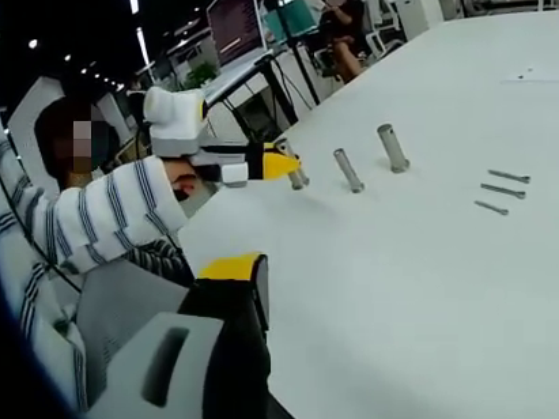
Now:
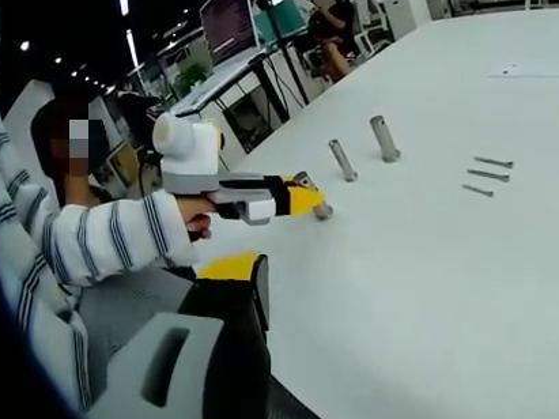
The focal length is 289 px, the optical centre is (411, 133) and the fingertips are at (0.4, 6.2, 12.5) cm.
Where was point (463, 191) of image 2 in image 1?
[476, 207]
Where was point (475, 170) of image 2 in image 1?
[490, 184]
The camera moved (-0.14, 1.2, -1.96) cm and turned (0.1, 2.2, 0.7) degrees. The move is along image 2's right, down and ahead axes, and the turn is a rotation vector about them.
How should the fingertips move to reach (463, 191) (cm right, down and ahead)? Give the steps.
In image 1: (476, 207)
Lens distortion: too large to triangulate
Estimated depth ~ 31.3 cm
Right of the camera ~ 5.7 cm
Down from the camera ~ 6.5 cm
Offset = (right, down, depth) - fingertips = (5.7, 6.5, 31.3) - (0.4, 6.2, 12.5) = (5.3, 0.3, 18.8) cm
Between the fingers? no
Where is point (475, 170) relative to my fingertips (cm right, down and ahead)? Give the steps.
In image 1: (490, 184)
Lens distortion: too large to triangulate
Estimated depth ~ 33.4 cm
Right of the camera ~ 7.6 cm
Down from the camera ~ 4.4 cm
Offset = (right, down, depth) - fingertips = (7.6, 4.4, 33.4) - (0.4, 6.2, 12.5) = (7.2, -1.8, 20.9) cm
Between the fingers? no
